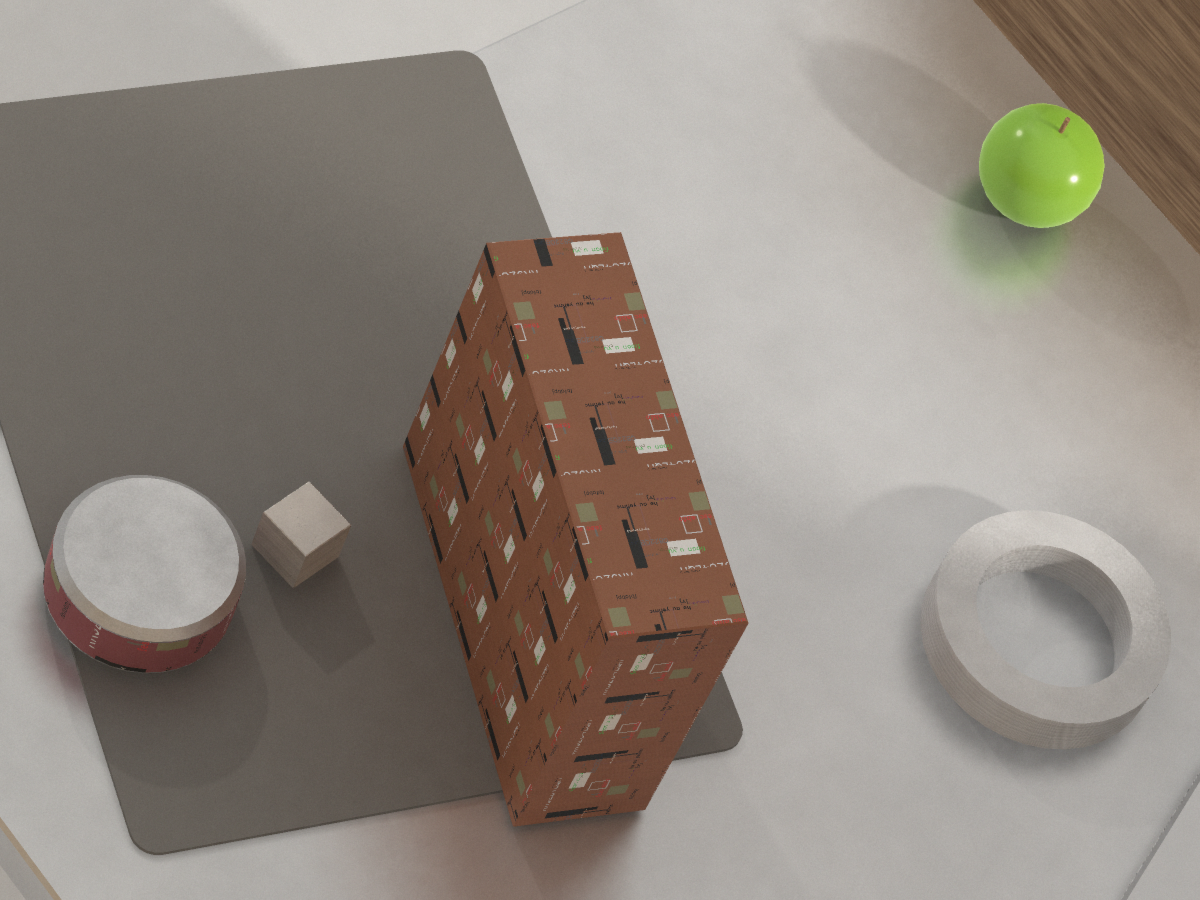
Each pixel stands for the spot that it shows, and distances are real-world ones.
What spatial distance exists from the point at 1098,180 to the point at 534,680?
17.92 inches

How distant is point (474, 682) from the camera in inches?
80.20

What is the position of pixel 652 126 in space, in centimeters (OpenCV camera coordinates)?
(2.6, -15.8, 224.7)

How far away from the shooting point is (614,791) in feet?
6.573

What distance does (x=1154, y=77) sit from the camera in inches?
95.58

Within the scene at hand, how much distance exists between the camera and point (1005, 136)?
2.240 m

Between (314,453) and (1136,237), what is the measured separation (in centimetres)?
45.7

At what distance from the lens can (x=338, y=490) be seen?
6.823ft

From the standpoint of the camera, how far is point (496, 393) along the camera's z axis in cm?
197.6

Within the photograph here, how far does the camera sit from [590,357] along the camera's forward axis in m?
1.951

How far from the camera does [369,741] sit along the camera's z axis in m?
2.012

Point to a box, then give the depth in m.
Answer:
(571, 529), 1.905 m

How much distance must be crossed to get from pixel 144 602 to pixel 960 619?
1.252ft

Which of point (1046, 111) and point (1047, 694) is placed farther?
point (1046, 111)

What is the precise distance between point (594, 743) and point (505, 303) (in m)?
0.191

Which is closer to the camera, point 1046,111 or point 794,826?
point 794,826

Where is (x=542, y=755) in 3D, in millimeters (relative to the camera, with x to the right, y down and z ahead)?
(-25, 130, 1963)
